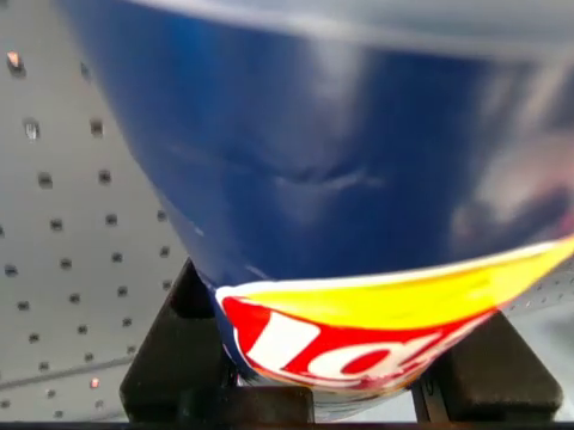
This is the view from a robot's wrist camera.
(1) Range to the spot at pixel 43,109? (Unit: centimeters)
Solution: It's roughly 13.9cm from the lens.
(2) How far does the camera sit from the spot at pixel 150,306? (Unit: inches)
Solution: It's about 8.4in away.
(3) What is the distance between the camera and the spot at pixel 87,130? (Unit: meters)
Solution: Looks like 0.149m.
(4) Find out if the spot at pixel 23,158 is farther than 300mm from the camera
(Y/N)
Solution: N
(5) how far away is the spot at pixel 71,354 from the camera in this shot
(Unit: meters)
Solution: Somewhere near 0.209m.
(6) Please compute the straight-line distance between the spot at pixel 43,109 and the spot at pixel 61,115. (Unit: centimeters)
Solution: ~0.6cm
